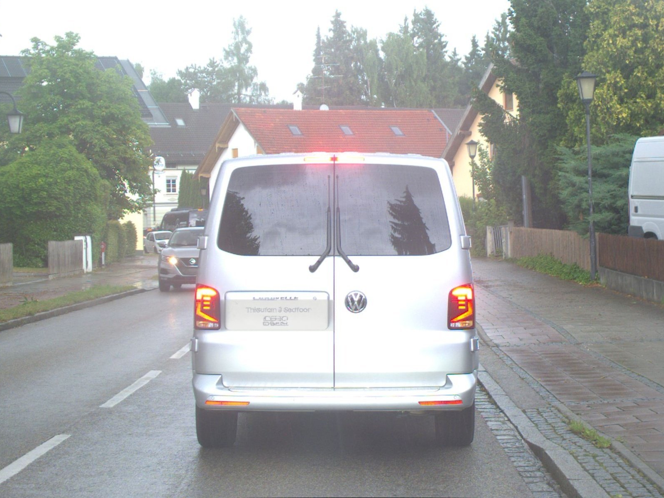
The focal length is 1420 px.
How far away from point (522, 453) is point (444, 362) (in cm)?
72

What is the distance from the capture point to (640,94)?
1222 inches

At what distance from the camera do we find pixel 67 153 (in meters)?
49.0

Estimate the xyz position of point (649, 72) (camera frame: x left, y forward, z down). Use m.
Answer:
(-6.85, 30.56, -3.79)

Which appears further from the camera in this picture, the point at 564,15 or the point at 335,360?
the point at 564,15

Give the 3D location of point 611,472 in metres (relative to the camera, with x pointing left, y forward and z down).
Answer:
(-1.64, 8.30, 1.30)

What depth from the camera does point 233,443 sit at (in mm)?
8711

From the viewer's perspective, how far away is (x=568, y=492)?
8.11 metres

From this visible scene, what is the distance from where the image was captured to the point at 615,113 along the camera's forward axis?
3046 centimetres

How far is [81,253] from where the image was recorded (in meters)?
44.9

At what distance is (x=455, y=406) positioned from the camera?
28.4 ft

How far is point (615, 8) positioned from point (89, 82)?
27689mm

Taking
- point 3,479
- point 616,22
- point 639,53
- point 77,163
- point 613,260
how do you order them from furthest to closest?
point 77,163
point 616,22
point 639,53
point 613,260
point 3,479

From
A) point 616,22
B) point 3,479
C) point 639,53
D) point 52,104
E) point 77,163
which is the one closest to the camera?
point 3,479

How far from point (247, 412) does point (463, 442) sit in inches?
52.2

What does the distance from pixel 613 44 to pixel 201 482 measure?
24.4 metres

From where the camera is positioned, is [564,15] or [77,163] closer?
[564,15]

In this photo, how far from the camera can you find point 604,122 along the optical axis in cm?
3081

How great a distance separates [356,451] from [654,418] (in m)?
3.03

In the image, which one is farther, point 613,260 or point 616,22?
point 616,22

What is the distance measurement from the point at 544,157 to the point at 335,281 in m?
28.1

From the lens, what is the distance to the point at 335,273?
867 centimetres

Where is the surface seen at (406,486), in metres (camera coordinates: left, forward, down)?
(-0.44, 8.53, 1.41)
